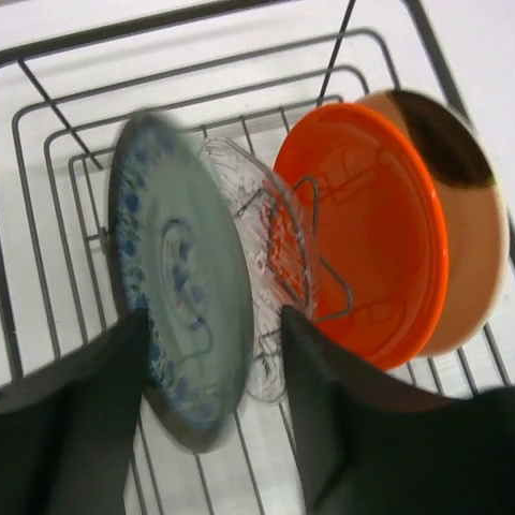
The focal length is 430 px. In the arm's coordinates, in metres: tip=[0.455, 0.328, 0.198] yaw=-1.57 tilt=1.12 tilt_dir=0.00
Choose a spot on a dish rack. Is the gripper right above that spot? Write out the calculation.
Dish rack: at (247, 476)
Where the gripper would land: (223, 343)
Error right in the image: about 0.016 m
Error up in the image: about -0.091 m
Image right, in the arm's axes = (cos(yaw), sin(yaw)) = (cos(-1.57), sin(-1.57)) = (0.001, -1.000)
Image up, in the arm's axes = (-sin(yaw), cos(yaw)) = (1.000, 0.001)
Move = error right * image right + error up * image up = 0.016 * (0.001, -1.000) + (-0.091) * (1.000, 0.001) = (-0.091, -0.016) m
New position = tip + move = (0.455, 0.328) + (-0.091, -0.016) = (0.364, 0.312) m
Distance to move = sqrt((-0.091)^2 + (-0.016)^2) = 0.092 m
Lined up (within 0.02 m)? 0.092 >= 0.02, so no
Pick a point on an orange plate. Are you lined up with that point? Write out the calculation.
Orange plate: at (381, 235)
Where the gripper would land: (223, 343)
Error right in the image: about 0.082 m
Error up in the image: about 0.046 m
Image right, in the arm's axes = (cos(yaw), sin(yaw)) = (cos(-1.57), sin(-1.57)) = (0.001, -1.000)
Image up, in the arm's axes = (-sin(yaw), cos(yaw)) = (1.000, 0.001)
Move = error right * image right + error up * image up = 0.082 * (0.001, -1.000) + 0.046 * (1.000, 0.001) = (0.046, -0.082) m
New position = tip + move = (0.455, 0.328) + (0.046, -0.082) = (0.501, 0.246) m
Distance to move = sqrt(0.046^2 + (-0.082)^2) = 0.094 m
Lined up (within 0.02 m)? 0.094 >= 0.02, so no
